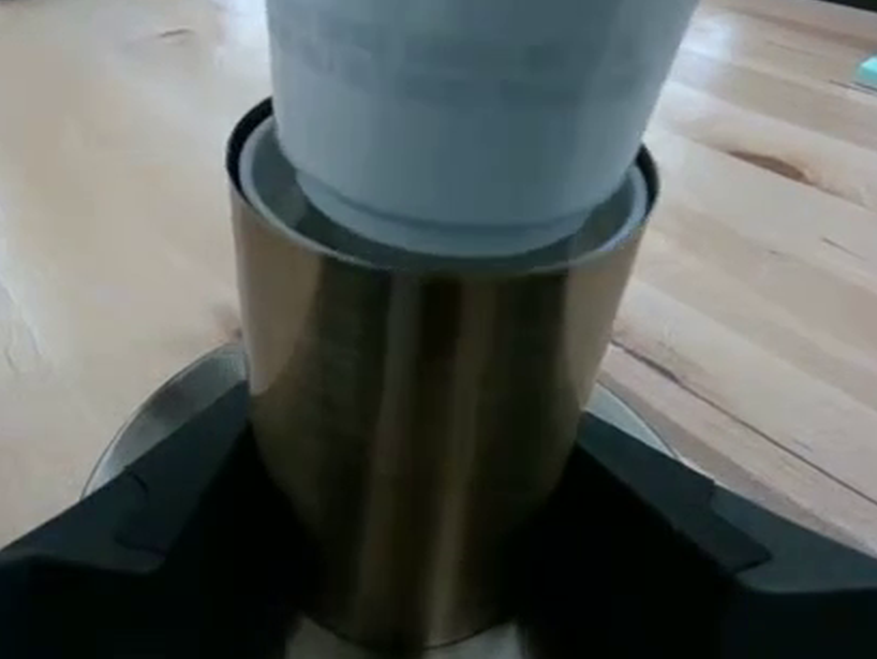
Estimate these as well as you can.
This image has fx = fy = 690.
To line the gripper up with the brass socket at (436, 402) in its own frame, it must move 2.4 centimetres up.
